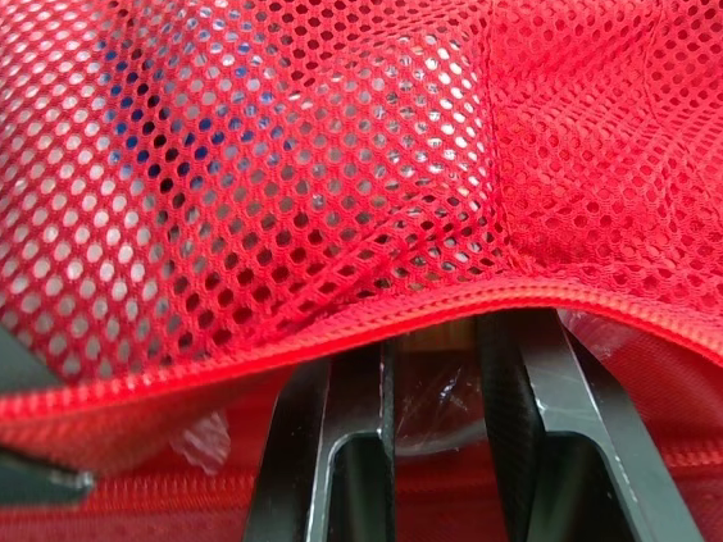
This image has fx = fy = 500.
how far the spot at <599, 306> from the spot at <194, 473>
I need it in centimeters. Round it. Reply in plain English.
From the spot at <599, 306> to the spot at <194, 473> it is 7 cm.

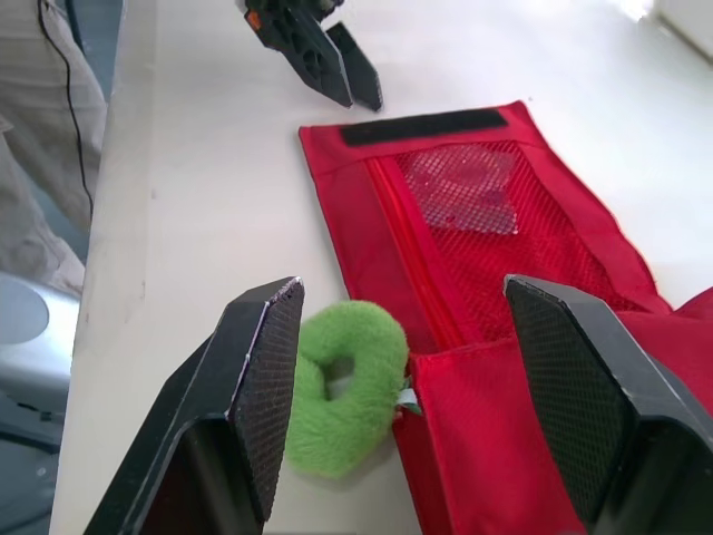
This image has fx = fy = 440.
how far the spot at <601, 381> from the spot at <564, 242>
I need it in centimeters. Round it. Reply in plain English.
From the spot at <601, 381> to the spot at <564, 242> it is 23 cm.

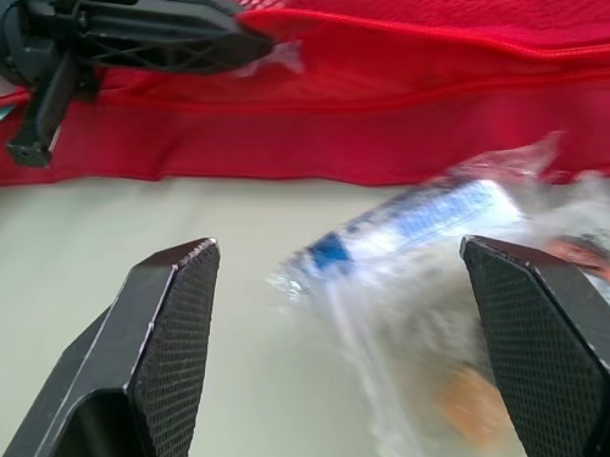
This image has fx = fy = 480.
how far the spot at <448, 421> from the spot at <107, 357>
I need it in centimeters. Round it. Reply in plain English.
From the spot at <448, 421> to the spot at <107, 357> it is 12 cm.

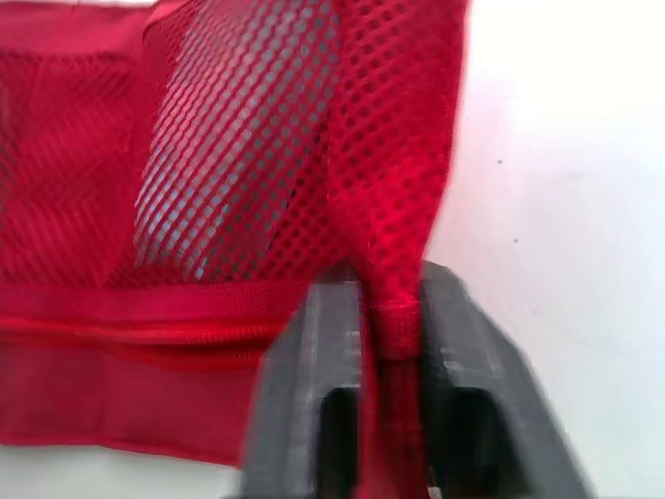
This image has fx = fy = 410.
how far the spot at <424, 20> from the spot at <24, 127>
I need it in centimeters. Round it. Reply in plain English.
From the spot at <424, 20> to the spot at <24, 127> it is 16 cm.

